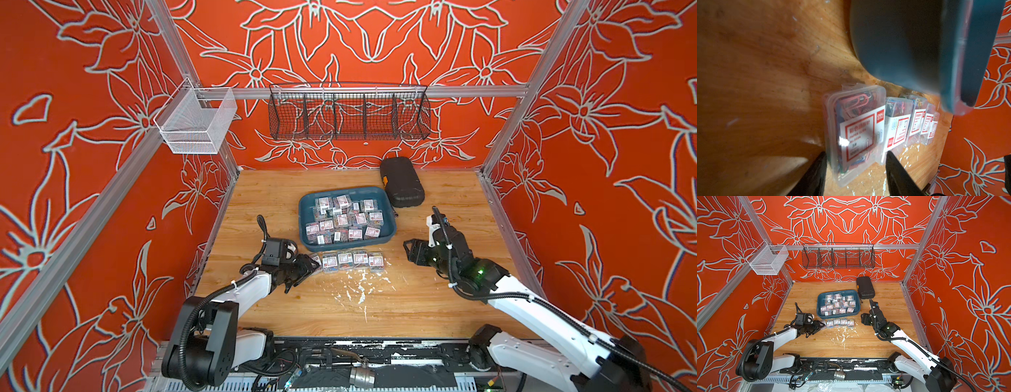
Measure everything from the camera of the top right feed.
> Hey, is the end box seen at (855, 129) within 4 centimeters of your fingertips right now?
yep
